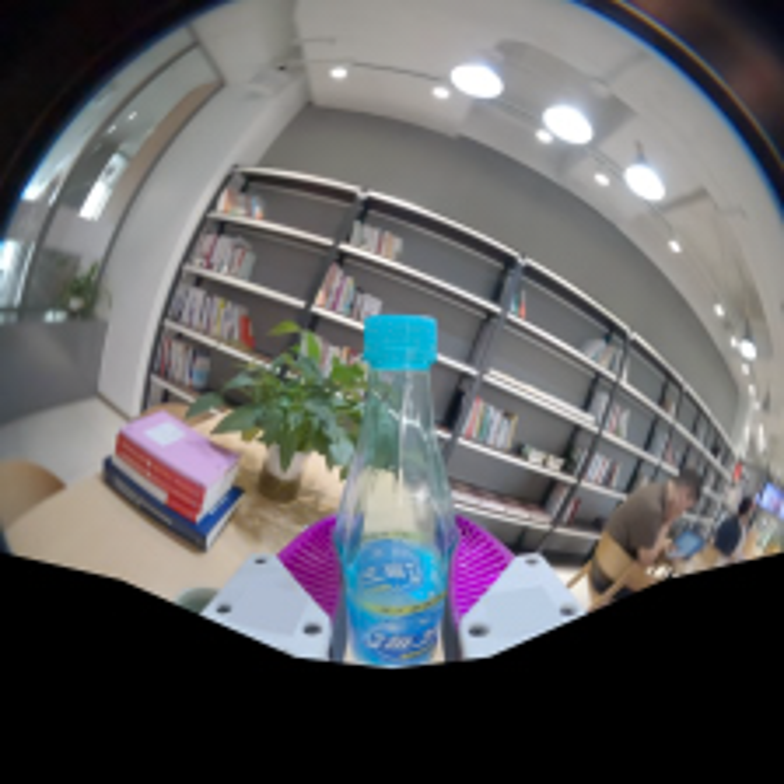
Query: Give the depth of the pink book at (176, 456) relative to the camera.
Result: ~0.381 m
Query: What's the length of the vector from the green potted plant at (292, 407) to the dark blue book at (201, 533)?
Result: ~0.267 m
